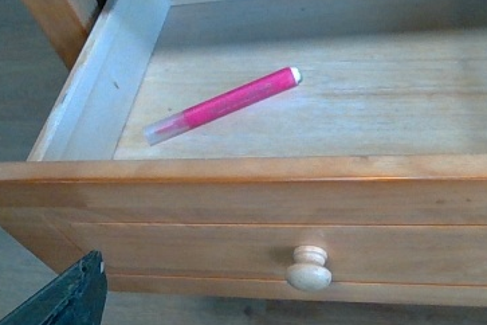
Toward the pink marker located at x=224, y=106: does the pulled-out drawer located at x=285, y=167 go closer to the camera or farther from the camera?
Farther

From the camera's perspective, does the hand sit right or left of the pink marker located at x=224, y=106?
Right

Image question: is the pulled-out drawer located at x=285, y=167 up or down from the pink marker located at x=224, y=106?
Down

